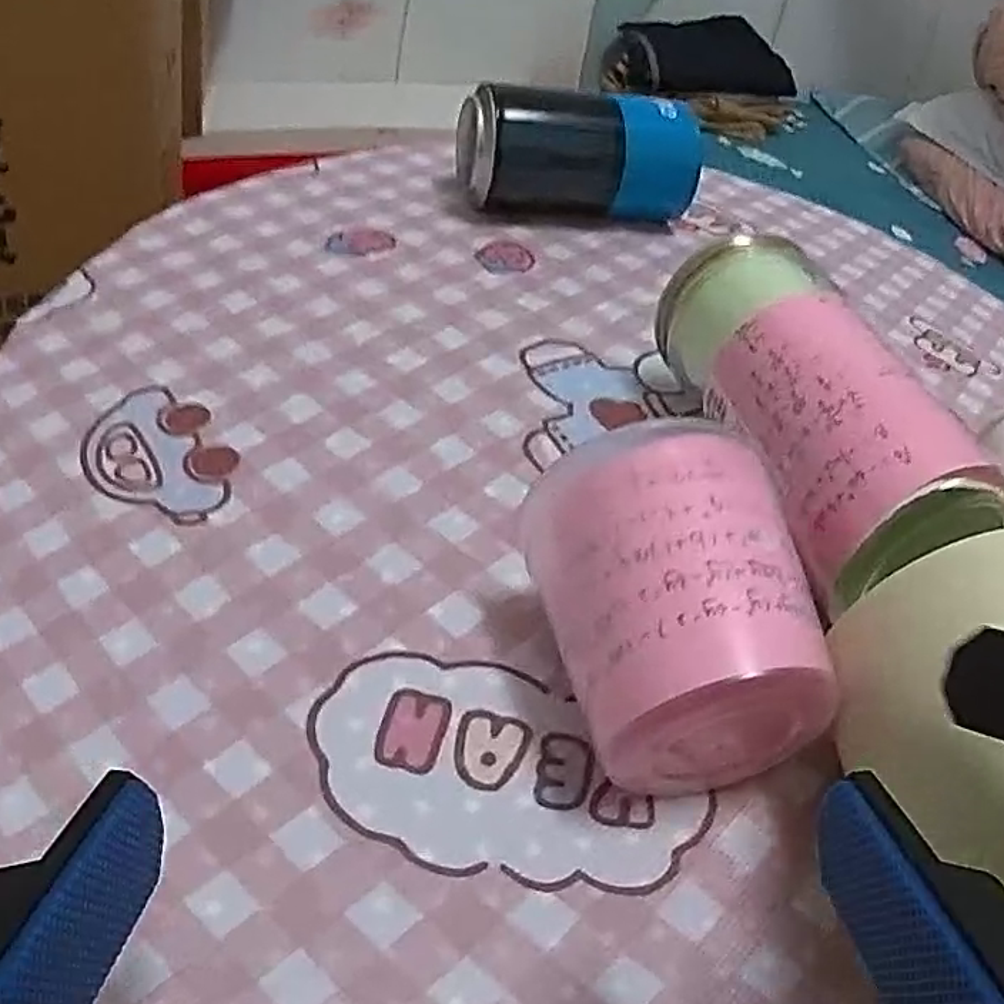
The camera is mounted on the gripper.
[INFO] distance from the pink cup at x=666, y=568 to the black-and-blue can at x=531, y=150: 27.1 centimeters
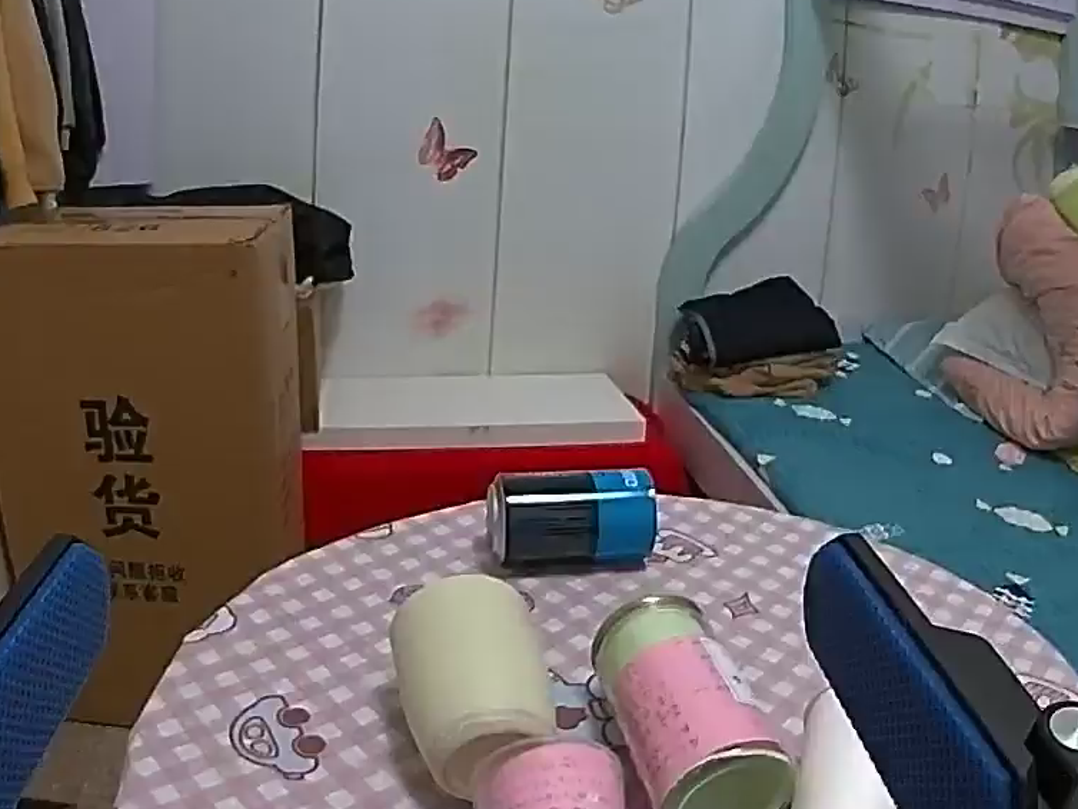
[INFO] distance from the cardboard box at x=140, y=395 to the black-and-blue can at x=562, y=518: 77.0 centimeters
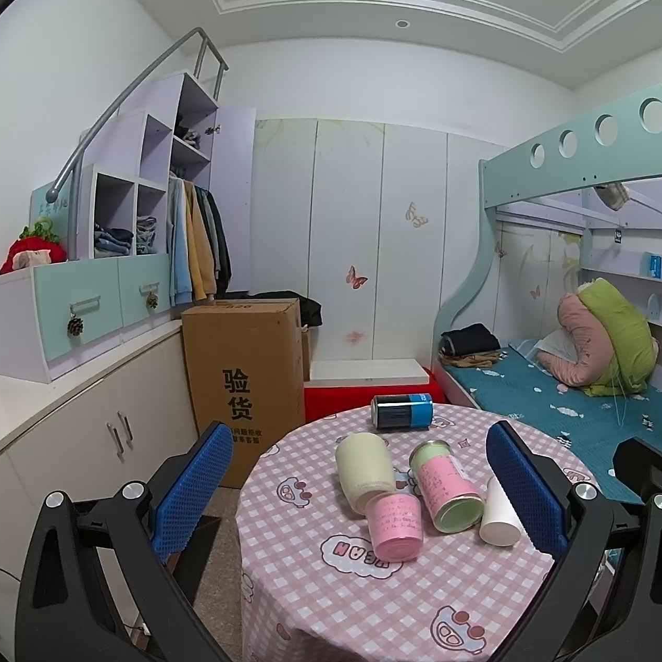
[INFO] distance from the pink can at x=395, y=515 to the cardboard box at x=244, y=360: 96.7 centimeters
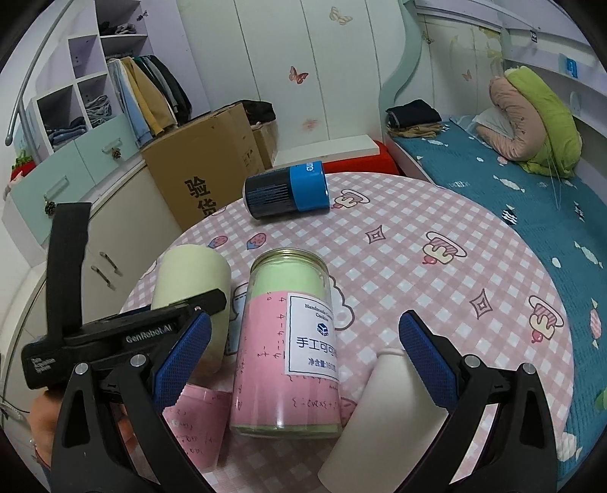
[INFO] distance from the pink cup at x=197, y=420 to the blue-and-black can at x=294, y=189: 26.5 centimeters
